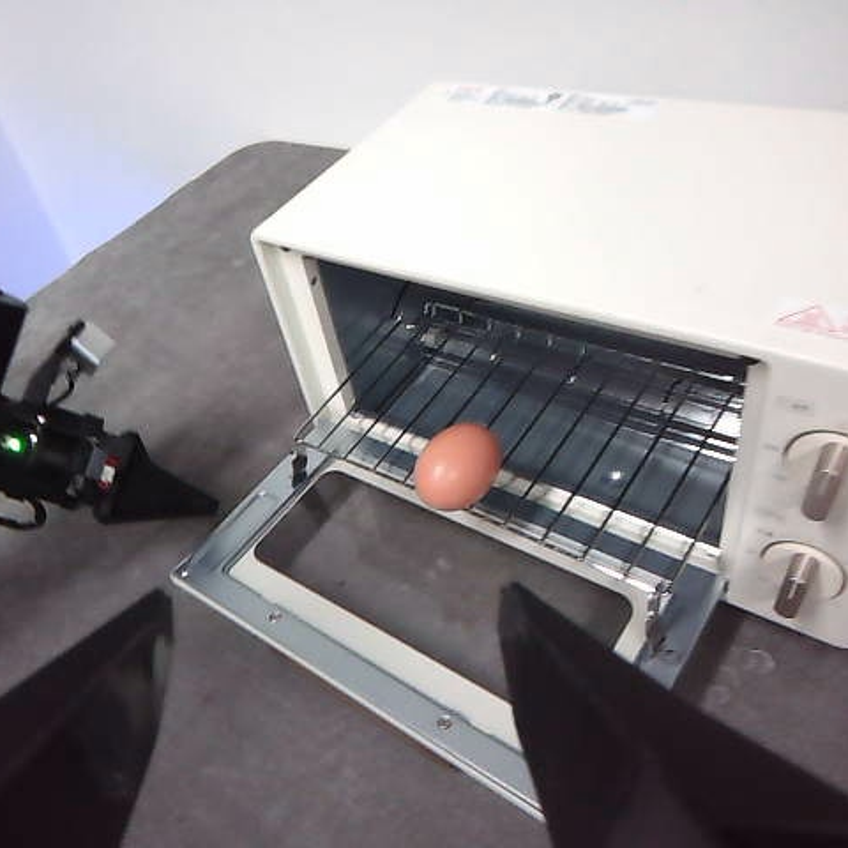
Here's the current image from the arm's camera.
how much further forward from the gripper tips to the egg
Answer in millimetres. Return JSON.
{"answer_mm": 320}

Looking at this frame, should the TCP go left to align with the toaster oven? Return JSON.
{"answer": false}

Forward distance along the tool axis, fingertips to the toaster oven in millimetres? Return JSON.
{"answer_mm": 262}

